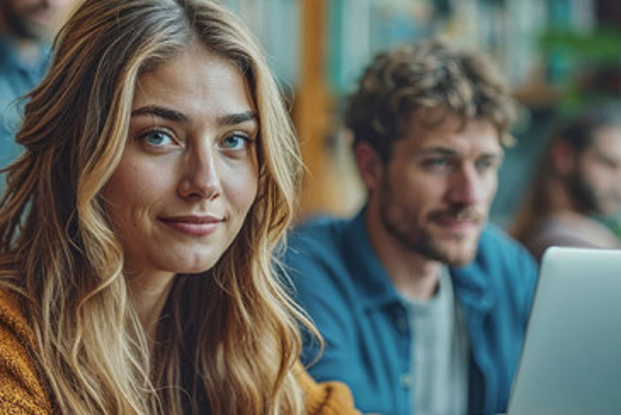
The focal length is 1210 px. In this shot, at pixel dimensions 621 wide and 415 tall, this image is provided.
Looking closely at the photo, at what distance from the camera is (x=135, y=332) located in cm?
120

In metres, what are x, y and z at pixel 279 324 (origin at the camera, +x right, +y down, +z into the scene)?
(-0.03, 0.12, 1.26)

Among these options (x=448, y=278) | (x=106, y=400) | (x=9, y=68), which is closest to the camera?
(x=106, y=400)

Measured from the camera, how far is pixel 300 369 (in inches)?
53.2

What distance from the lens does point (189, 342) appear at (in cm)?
126

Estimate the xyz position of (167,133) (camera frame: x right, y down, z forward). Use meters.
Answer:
(-0.13, -0.07, 1.12)

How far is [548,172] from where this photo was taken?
130 inches

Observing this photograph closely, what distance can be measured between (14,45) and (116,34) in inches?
62.1

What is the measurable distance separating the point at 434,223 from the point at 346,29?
2.02m

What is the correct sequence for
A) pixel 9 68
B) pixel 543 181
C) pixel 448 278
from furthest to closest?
pixel 543 181, pixel 9 68, pixel 448 278

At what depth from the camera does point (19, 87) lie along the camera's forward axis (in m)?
2.50

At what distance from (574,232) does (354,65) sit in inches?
40.6

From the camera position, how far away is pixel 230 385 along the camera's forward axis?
4.04 feet

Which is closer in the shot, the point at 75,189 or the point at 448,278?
the point at 75,189

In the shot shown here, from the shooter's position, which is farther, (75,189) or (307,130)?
(307,130)

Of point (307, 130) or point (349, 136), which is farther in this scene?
point (307, 130)

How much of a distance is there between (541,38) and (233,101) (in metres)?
2.37

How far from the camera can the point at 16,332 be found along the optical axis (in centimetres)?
106

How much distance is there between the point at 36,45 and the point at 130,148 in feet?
5.55

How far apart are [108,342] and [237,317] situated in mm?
170

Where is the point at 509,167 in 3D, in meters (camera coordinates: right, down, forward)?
(0.63, -0.13, 3.91)

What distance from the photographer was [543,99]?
375 cm

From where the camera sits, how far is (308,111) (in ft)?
12.0
